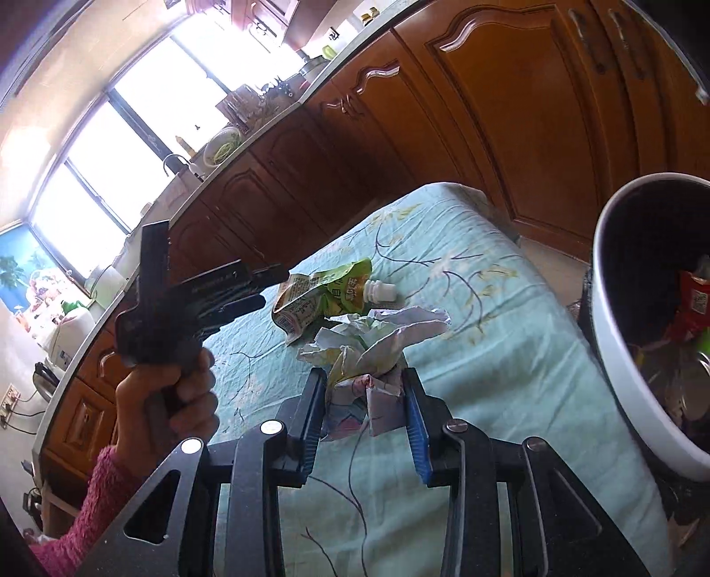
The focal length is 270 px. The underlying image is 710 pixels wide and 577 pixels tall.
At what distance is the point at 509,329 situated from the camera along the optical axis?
15.2cm

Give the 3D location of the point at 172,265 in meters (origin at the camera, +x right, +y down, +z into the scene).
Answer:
(-1.019, -0.212, 1.216)

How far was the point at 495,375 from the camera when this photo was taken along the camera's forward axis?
0.142m

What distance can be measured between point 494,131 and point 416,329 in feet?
2.031

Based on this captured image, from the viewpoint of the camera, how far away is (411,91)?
565 millimetres

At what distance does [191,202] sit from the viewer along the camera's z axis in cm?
112.8

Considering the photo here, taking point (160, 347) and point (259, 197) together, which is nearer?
point (160, 347)

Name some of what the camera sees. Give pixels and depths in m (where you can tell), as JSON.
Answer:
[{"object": "crumpled paper wad", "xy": [377, 337]}, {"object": "pink sleeve", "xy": [98, 502]}, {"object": "white bin", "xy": [608, 311]}, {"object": "pouch", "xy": [320, 298], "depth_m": 0.271}]

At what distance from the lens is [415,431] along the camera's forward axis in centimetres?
8.7

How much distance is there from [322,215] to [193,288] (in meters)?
1.355

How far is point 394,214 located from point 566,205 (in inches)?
18.58

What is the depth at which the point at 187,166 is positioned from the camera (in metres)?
1.390

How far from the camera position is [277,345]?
0.308 meters

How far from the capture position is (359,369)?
0.367 feet

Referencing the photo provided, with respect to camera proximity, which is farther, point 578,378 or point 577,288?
point 577,288

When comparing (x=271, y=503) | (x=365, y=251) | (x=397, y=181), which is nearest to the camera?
(x=271, y=503)

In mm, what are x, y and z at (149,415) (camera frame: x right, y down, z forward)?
(-159, 84, 147)

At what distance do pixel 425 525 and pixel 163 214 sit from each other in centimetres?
208.9
